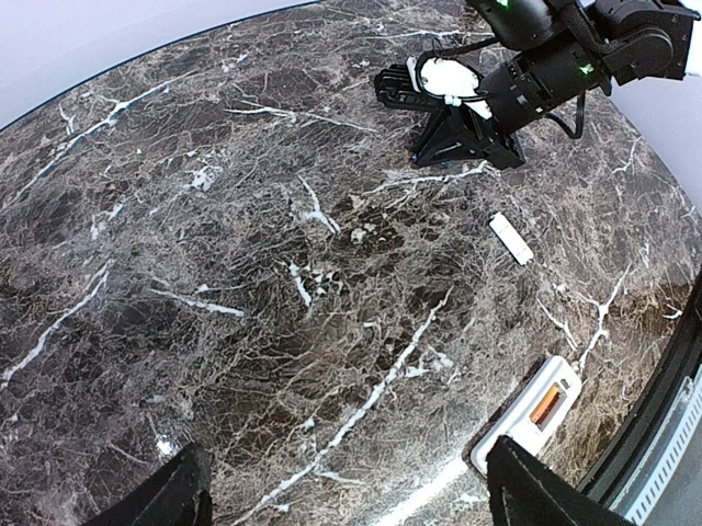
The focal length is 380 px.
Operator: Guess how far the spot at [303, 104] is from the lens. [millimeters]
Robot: Somewhere near 396 mm.
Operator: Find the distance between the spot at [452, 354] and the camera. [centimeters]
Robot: Depth: 31.0 cm.
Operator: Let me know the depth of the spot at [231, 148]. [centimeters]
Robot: The depth is 35.9 cm.
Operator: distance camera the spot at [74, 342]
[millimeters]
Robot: The depth is 263 mm.
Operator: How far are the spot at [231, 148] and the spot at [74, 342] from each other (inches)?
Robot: It comes to 9.5 in.
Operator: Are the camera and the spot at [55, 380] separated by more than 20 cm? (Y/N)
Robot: Y
